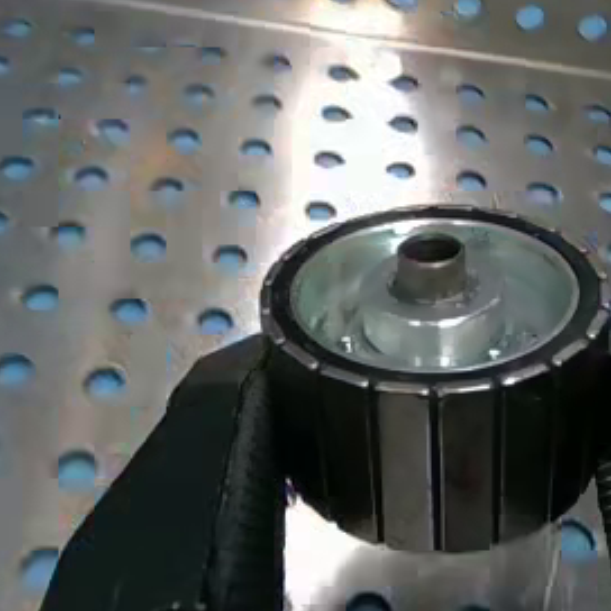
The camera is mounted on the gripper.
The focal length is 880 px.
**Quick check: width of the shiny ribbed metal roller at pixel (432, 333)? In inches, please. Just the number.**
1.2

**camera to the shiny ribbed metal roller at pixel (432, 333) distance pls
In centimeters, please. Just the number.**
8.4

